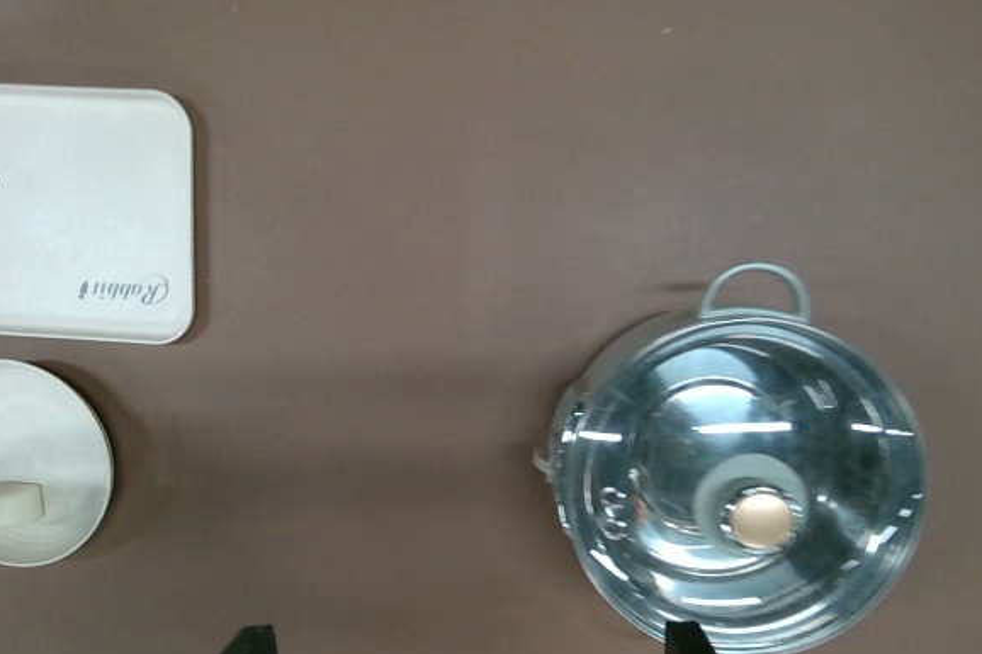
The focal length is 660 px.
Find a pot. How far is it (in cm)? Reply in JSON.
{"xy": [743, 495], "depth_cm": 40.5}
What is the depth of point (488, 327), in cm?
57.5
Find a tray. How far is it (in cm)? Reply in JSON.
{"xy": [70, 216], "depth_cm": 58.8}
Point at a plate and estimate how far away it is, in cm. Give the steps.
Location: (36, 425)
Edges: (40, 367), (40, 564)
Size in pixels = 564 − 367 = 197 px
Real size ≈ 19.2 cm
Depth = focal length × real size ÷ size in pixels = 660 × 19.2 ÷ 197 = 64.3 cm
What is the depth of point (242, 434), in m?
0.609
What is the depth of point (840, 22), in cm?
51.6
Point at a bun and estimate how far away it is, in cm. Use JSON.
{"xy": [4, 498], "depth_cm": 61.7}
